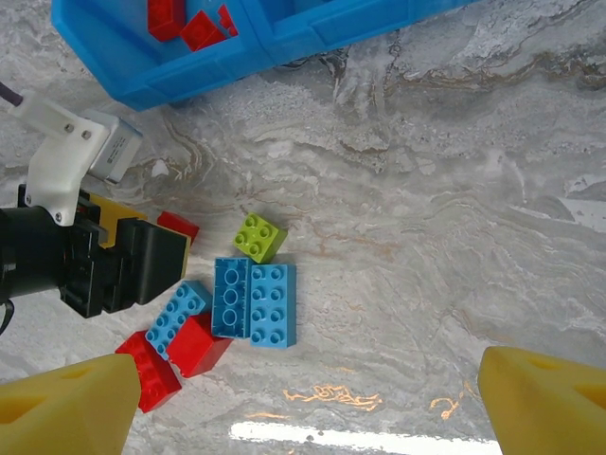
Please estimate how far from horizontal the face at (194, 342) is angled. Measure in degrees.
2

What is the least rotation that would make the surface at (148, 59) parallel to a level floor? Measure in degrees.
88

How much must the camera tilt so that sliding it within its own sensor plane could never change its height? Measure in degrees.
23

